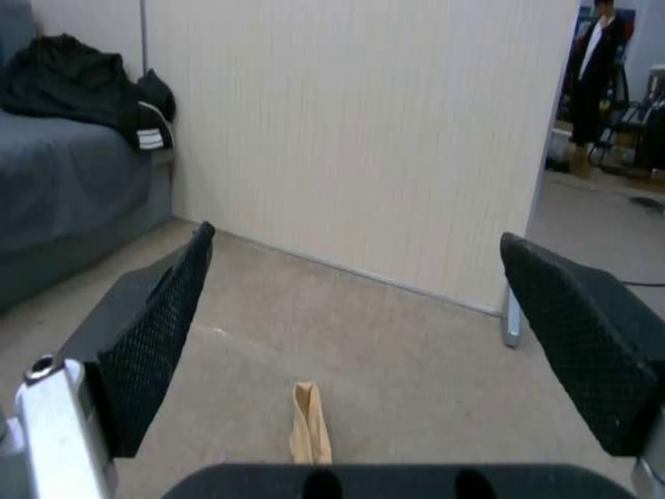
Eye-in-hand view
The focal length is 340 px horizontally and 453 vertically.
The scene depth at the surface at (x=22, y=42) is 121.1 cm.
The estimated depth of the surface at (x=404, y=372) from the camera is 77.0 cm.
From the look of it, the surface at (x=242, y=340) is 79.6 cm from the camera.
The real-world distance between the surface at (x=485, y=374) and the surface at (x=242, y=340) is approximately 57.4 cm.
